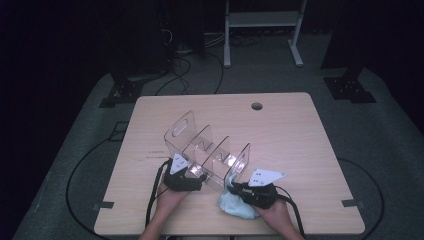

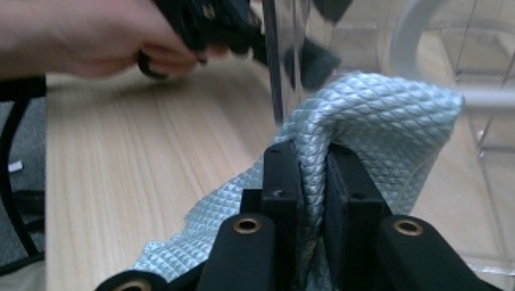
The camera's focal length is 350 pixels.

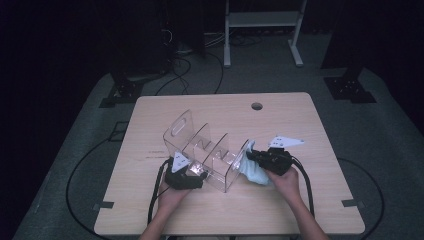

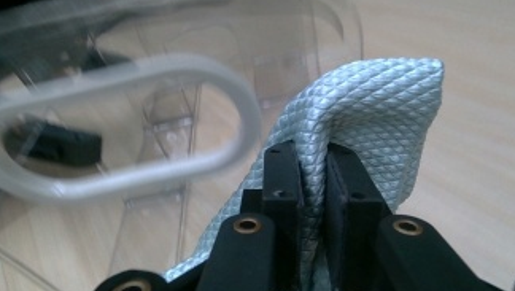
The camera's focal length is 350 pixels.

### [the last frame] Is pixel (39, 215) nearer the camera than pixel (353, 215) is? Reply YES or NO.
NO

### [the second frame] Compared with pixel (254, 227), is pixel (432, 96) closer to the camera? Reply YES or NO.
NO

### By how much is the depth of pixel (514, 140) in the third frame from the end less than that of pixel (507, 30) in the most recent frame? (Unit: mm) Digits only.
100

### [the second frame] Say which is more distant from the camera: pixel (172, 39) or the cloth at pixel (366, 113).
pixel (172, 39)

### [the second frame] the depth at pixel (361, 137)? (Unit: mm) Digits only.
96

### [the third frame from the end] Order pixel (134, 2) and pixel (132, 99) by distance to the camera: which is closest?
pixel (134, 2)

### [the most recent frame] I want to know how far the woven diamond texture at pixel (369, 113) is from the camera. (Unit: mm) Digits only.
93

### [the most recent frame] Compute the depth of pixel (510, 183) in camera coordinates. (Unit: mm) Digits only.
192

